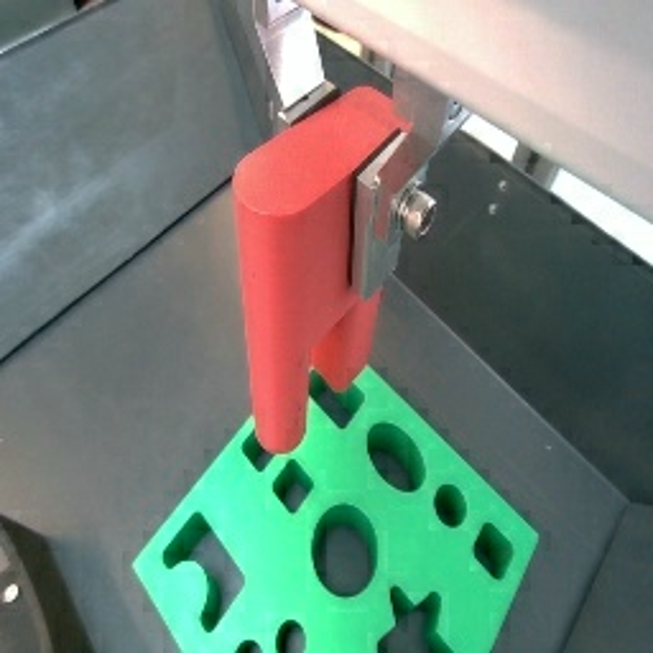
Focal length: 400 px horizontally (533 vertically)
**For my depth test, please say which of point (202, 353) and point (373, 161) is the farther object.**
Of point (202, 353) and point (373, 161), the one sitting further away is point (202, 353).

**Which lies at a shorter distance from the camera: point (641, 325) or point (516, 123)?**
Depth-wise, of point (641, 325) and point (516, 123), the nearer is point (516, 123).

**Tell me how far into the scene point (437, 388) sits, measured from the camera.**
Along the camera's viewing axis, point (437, 388) is 42.7cm out.

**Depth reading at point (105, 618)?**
In this image, the depth of point (105, 618) is roughly 33.8cm.

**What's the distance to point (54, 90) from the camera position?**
From the lens, point (54, 90) is about 43.9cm away.

